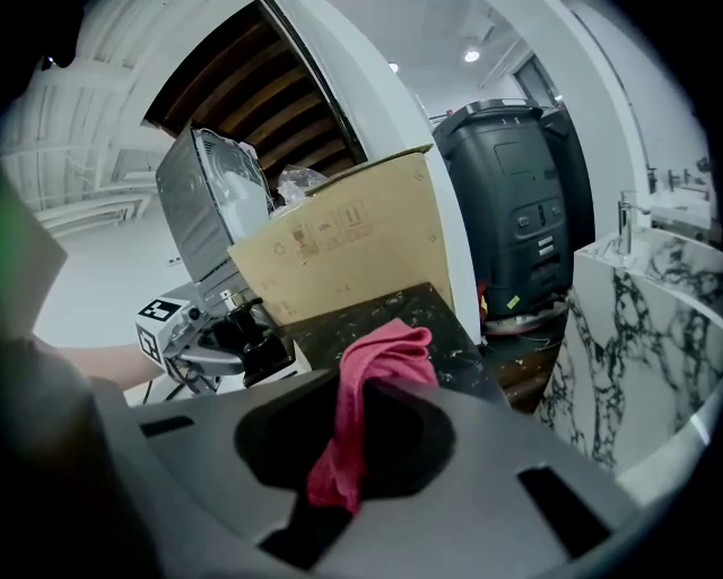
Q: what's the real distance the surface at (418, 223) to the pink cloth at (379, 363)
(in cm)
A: Estimated: 29.9 cm.
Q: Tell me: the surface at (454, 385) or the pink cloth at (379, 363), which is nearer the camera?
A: Looks like the pink cloth at (379, 363).
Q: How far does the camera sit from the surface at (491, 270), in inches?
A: About 24.6 in.
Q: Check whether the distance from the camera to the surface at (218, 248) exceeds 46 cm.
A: yes
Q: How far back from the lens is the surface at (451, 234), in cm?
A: The surface at (451, 234) sits about 49.2 cm away.
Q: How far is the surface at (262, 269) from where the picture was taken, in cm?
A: 40.5 cm or so.
